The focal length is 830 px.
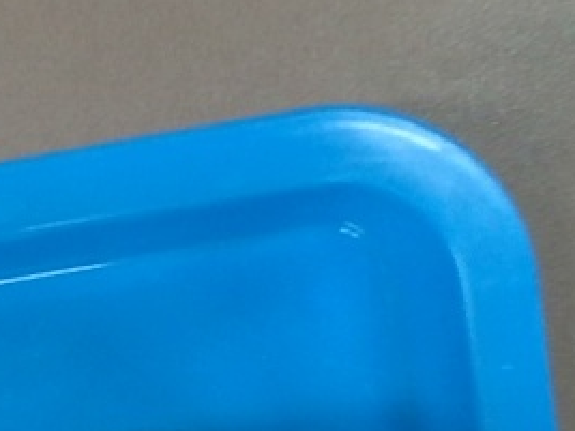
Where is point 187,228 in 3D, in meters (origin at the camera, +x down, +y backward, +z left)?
(0.003, -0.170, 0.021)

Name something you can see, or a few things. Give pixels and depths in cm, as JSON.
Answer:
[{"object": "bright-blue plastic tray", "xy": [500, 354], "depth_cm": 15.5}]

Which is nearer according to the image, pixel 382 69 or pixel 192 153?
pixel 192 153

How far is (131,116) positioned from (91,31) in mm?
20

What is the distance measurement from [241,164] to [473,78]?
0.06 m

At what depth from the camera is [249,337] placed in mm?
184

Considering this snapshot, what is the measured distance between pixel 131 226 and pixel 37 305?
0.04 meters

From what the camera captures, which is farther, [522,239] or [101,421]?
[101,421]

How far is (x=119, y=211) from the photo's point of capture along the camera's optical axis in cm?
15.2

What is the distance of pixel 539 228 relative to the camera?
0.610ft

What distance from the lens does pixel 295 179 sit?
15.3 centimetres

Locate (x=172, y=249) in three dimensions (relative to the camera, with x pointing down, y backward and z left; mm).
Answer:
(8, -181, 25)

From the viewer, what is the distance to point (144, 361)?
183mm

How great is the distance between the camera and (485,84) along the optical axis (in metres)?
0.18

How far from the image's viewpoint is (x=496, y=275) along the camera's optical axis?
15.4 cm

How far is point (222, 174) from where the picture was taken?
0.15 meters
